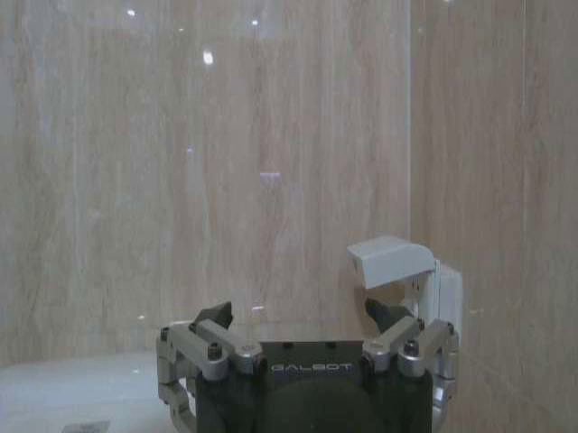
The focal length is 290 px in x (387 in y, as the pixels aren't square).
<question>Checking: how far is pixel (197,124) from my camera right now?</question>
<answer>Somewhere near 0.526 m.</answer>
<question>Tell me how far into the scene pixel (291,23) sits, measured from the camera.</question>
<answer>Looks like 0.554 m.</answer>
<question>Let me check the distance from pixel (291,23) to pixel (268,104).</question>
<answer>Straight line: 0.128 m.</answer>
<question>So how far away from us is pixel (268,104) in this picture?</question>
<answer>Approximately 0.542 m.</answer>
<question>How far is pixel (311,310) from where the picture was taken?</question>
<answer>0.530 m.</answer>
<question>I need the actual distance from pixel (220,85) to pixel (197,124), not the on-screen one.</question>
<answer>approx 0.069 m</answer>
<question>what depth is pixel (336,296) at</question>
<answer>Its depth is about 0.536 m.</answer>
